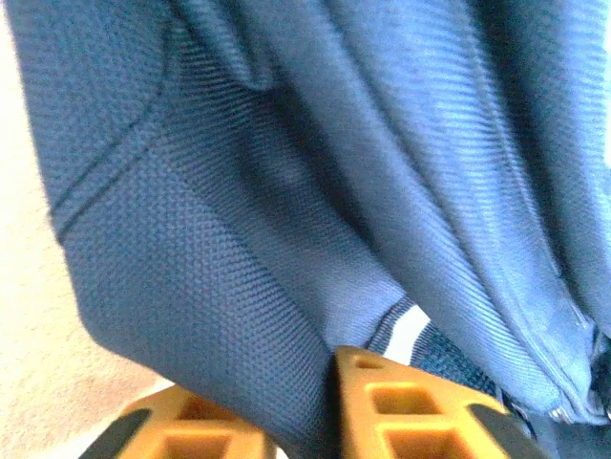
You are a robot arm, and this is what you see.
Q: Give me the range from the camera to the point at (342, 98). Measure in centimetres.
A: 6.7 cm.
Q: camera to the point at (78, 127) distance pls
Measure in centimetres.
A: Estimated at 4.9 cm.
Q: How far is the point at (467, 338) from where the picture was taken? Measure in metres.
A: Estimated at 0.101 m.
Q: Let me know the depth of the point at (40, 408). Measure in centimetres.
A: 7.7 cm.
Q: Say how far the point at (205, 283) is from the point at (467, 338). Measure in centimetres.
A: I'd say 7.9 cm.
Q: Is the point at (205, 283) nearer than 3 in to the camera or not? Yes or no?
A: Yes.
